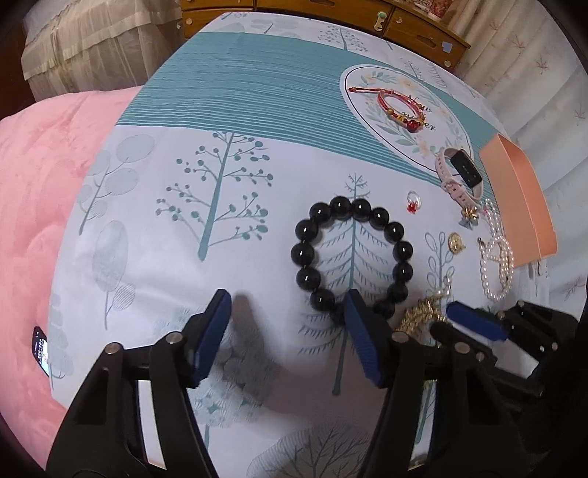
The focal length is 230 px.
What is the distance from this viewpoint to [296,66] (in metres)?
0.22

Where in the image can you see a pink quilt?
(40, 183)

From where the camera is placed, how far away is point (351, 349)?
0.434ft

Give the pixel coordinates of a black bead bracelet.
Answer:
[352,257]

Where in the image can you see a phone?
[40,349]

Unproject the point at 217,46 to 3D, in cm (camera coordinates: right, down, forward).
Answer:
(-9.9, -25.8, 22.7)

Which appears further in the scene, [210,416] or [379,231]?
[379,231]

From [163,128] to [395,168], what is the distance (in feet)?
0.71

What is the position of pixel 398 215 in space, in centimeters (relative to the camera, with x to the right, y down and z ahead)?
(9.0, -1.3, 16.9)

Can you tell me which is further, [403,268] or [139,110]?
[139,110]

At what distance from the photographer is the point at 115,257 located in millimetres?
130

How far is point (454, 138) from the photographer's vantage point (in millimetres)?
223

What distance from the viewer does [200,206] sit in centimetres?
15.1

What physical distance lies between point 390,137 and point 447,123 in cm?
13.6

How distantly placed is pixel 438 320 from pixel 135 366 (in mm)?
199

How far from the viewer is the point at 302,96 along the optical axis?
0.20 meters

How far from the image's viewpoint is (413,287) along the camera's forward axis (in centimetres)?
15.1

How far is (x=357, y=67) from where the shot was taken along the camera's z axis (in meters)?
0.24

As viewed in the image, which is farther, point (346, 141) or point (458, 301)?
point (346, 141)

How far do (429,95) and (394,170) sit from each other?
0.21 meters
